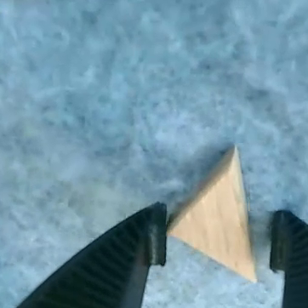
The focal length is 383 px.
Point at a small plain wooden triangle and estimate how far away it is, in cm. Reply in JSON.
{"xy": [219, 214], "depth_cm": 10.6}
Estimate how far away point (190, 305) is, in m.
0.138
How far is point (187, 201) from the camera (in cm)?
11.0
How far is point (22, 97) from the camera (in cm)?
10.0
